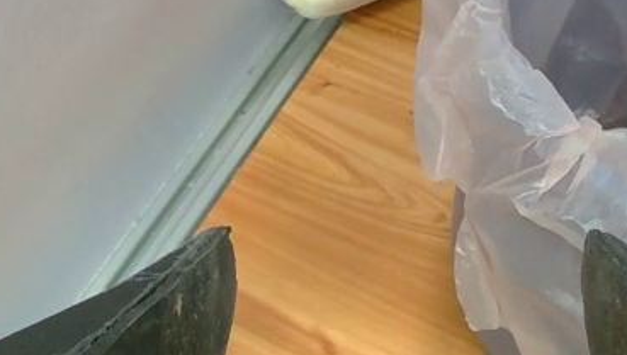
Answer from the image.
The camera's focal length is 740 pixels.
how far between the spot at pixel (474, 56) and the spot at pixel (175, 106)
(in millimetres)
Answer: 359mm.
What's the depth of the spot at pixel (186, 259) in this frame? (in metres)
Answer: 0.125m.
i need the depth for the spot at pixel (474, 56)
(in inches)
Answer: 7.8in.
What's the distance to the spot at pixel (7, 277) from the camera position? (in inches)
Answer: 17.5in.
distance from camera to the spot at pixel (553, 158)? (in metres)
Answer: 0.186m.
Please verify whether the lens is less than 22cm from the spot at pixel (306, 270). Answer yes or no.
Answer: No.
